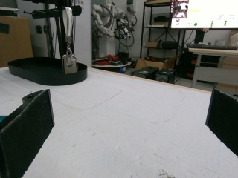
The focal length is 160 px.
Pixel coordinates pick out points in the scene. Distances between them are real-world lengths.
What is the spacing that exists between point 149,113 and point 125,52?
11.263 feet

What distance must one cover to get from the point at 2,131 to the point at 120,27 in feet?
10.601

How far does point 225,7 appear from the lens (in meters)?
1.398

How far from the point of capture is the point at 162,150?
20.1 centimetres

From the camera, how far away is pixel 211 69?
5.430 ft

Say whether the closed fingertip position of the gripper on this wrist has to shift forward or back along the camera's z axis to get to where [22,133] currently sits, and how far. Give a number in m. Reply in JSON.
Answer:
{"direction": "back", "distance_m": 0.050}

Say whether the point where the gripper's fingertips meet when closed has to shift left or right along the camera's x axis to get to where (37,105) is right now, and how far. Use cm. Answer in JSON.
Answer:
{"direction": "left", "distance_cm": 4.3}

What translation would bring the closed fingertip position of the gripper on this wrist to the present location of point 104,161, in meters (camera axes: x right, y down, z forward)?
(-0.020, 0.075, 0.066)

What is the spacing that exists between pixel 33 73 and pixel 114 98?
0.755ft

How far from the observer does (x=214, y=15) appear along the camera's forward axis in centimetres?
144.7

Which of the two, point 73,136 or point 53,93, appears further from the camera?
point 53,93

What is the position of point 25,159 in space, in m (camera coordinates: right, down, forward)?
(-0.039, 0.030, 0.065)

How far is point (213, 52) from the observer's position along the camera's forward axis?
4.035 ft

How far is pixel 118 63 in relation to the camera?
123.93 inches

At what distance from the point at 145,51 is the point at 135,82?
3.224 metres

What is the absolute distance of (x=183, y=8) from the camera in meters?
1.527

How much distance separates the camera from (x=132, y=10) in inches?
128.18

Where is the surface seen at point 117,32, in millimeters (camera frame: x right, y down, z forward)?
(-38, -1083, 3077)

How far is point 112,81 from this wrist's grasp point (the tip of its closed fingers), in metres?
0.346

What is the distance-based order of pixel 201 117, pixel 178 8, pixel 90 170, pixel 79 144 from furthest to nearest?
pixel 178 8, pixel 201 117, pixel 79 144, pixel 90 170

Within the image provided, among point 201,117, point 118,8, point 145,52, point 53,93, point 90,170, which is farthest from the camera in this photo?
point 145,52

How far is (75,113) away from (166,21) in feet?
10.040

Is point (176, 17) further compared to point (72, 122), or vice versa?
point (176, 17)

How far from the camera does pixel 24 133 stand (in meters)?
0.064

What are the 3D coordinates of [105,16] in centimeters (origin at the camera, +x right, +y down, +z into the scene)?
(-25.5, -134.5, 295.1)

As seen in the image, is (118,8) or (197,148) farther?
(118,8)

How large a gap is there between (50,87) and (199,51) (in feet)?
3.981
